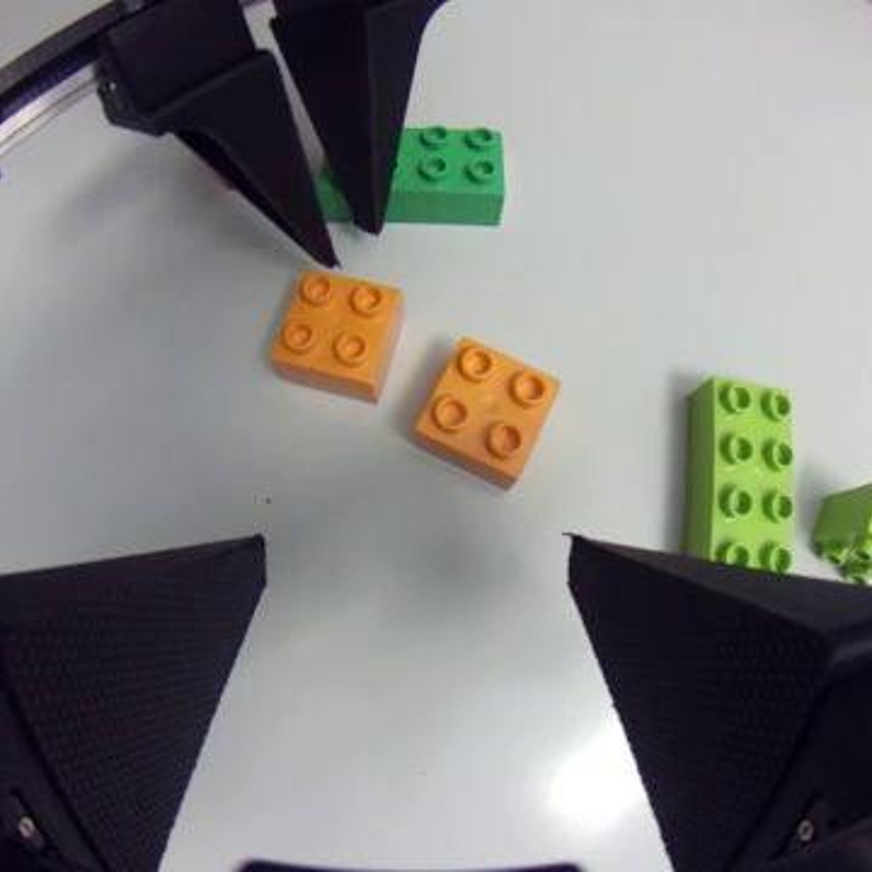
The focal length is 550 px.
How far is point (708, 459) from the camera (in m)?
0.151
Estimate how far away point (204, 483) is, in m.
0.163
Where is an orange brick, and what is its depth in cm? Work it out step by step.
Location: (490, 398)
Opposite edges: (461, 464), (511, 359)
Span in the image = √((511 - 461)² + (464 - 359)²) = 116 px
True span ≈ 3.3 cm
Depth = focal length × true span / span in the image = 550 × 3.3 / 116 = 15.6 cm
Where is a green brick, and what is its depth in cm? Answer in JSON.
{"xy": [739, 410], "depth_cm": 14.7}
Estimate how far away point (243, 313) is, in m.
0.181
